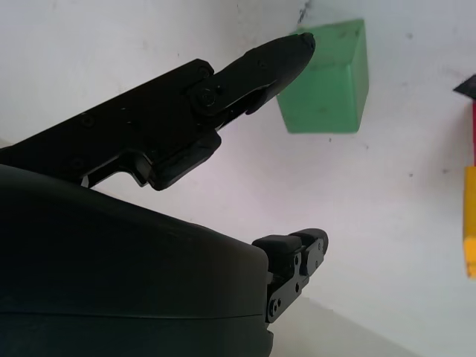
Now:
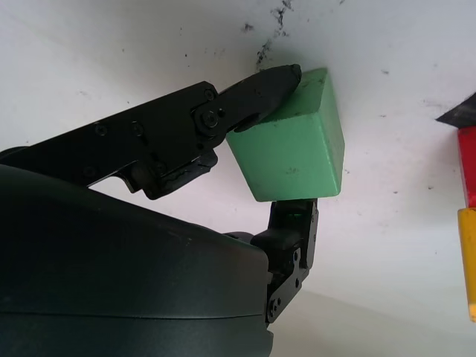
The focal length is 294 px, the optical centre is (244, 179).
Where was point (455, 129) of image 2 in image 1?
[471, 101]
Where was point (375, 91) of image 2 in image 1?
[399, 56]
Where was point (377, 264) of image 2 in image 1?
[384, 267]
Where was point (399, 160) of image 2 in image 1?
[415, 135]
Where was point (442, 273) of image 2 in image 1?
[450, 285]
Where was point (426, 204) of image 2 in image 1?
[438, 192]
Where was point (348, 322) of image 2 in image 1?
[347, 341]
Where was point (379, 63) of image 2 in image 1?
[405, 26]
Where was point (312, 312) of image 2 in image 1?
[312, 324]
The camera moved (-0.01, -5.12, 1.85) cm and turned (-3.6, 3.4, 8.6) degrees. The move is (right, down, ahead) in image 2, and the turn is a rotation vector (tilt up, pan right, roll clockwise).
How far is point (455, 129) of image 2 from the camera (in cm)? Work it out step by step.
Match in image 1: (471, 101)
Lens distortion: small
Without the rotation = (471, 101) rotated by (3.6, -3.4, -8.6) degrees = (434, 53)
Parallax in y = 53 − 129 = -76 px
Pixels from centre = 53 − 179 = -126 px
Depth = (focal length × move down − pixels from centre × move ahead) ÷ parallax = (294 × (-5.12) − (-126) × 1.85) ÷ (-76) = (-1505.28 − (-233.1)) ÷ (-76) = -1272.18 ÷ (-76) = 16.7 cm
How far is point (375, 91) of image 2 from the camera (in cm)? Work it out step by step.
Match in image 1: (399, 56)
Lens distortion: small
Without the rotation = (399, 56) rotated by (3.6, -3.4, -8.6) degrees = (360, 17)
Parallax in y = 17 − 91 = -74 px
Pixels from centre = 17 − 179 = -162 px
Depth = (focal length × move down − pixels from centre × move ahead) ÷ parallax = (294 × (-5.12) − (-162) × 1.85) ÷ (-74) = (-1505.28 − (-299.7)) ÷ (-74) = -1205.58 ÷ (-74) = 16.3 cm
